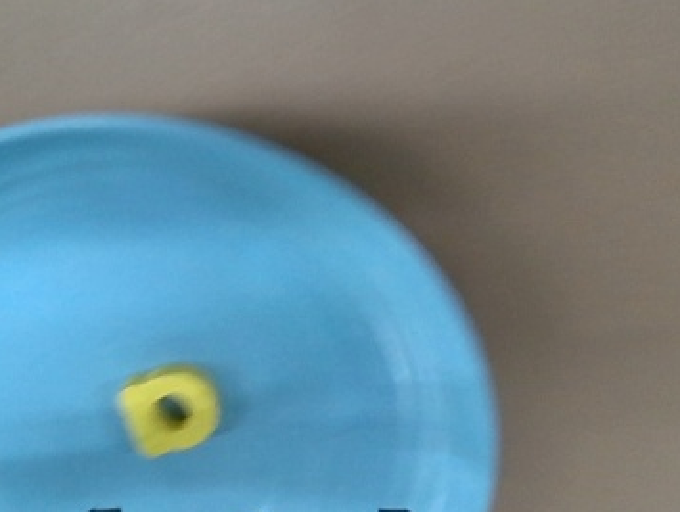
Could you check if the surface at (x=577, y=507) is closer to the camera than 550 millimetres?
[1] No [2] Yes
[2] Yes
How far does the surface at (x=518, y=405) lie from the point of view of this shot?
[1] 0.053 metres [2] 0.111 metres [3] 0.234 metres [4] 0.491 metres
[3] 0.234 metres
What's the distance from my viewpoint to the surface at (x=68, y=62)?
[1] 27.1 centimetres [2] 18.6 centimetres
[2] 18.6 centimetres
